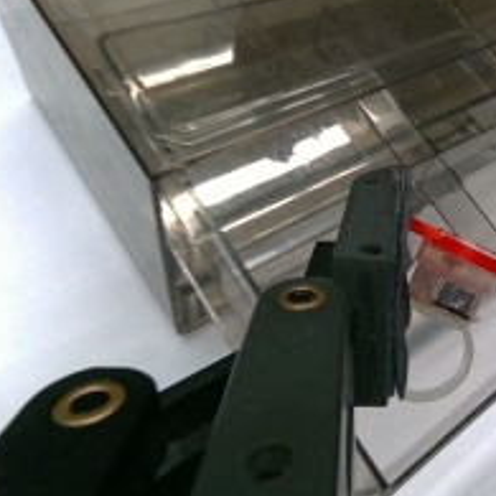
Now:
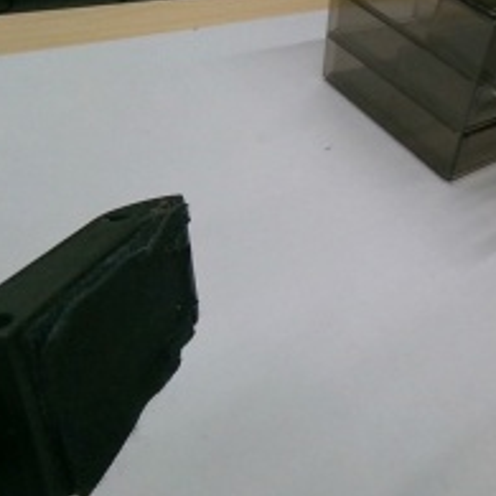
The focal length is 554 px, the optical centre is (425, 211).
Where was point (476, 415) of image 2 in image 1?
out of view
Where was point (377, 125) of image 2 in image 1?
[99, 202]
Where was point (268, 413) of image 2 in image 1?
out of view
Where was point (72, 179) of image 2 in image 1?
out of view
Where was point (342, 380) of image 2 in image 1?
out of view
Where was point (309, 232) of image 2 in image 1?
out of view
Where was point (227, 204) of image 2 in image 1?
out of view
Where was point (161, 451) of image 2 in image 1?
out of view
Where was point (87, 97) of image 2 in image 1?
out of view
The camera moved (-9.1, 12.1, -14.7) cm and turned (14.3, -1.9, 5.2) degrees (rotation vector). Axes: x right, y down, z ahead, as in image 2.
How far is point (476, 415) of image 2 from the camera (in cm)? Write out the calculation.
Match in image 1: out of view, so can't triangulate
Depth ≈ 22.6 cm
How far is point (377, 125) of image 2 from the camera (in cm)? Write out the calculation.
Match in image 1: (99, 202)
Lens distortion: small
With the camera's turn undone = (99, 202) rotated by (-14.3, 1.9, -5.2) degrees = (120, 371)
Shift in x = 120 − 377 = -257 px
Pixels from centre = 120 − 425 = -305 px
Depth = (focal length × move right − pixels from centre × move ahead) / shift = (554 × (-9.1) − (-305) × (-14.7)) / (-257) = (-5041.4 − 4483.5) / (-257) = -9524.9 / (-257) = 37.1 cm
